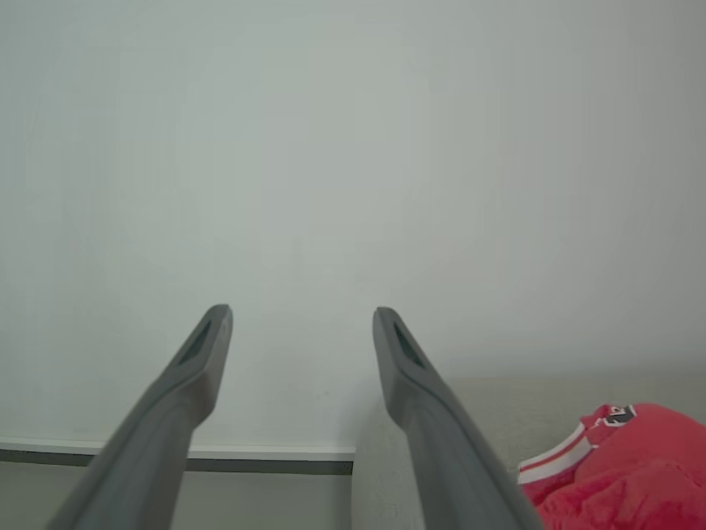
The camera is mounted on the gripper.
Do you think the surface at column 215, row 500 or the clothing at column 653, row 457 is closer to the camera? Answer: clothing at column 653, row 457
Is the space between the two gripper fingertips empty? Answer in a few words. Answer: Yes, it's empty.
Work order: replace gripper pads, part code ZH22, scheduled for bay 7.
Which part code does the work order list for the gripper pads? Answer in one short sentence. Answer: The part code listed is ZH22.
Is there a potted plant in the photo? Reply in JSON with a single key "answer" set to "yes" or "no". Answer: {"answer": "no"}
Length of the straight line joining the surface at column 220, row 79 and the clothing at column 653, row 457, in m? Number only. Answer: 0.567
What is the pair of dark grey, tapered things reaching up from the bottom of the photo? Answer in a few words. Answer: gripper fingers
